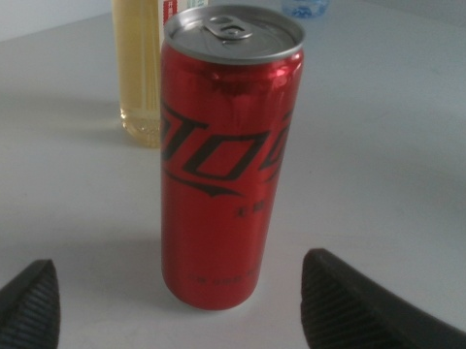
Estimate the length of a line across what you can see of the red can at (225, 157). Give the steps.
Physical size ≈ 5.0 cm
Opposite edges: (161, 155), (281, 159)
Size in pixels = √((281 - 161)² + (159 - 155)²) = 120 px
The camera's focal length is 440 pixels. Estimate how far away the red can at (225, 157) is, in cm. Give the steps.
Depth = focal length · physical size / size in pixels = 440 · 5.0 / 120 = 18.3 cm
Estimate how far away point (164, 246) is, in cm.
22.7
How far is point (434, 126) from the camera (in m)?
0.393
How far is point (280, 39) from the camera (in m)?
0.164
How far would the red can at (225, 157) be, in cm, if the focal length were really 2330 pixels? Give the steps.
Depth = focal length · physical size / size in pixels = 2330 · 5.0 / 120 = 97.1 cm
